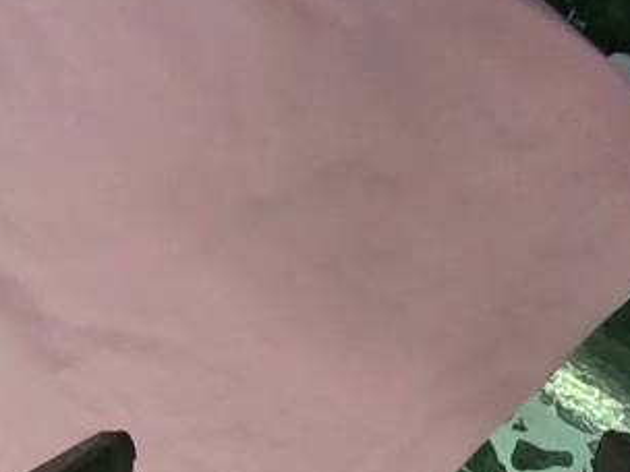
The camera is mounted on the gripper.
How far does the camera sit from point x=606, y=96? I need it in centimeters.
Estimated at 19.0 centimeters.
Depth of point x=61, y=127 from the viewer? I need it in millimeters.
The camera is 263 millimeters from point x=61, y=127.
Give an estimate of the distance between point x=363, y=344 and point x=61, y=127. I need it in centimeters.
I'd say 11.6 centimeters.
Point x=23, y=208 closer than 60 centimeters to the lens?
yes
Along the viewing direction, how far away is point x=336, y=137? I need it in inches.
Somewhere near 8.8 inches.
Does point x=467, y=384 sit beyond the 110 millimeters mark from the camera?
yes
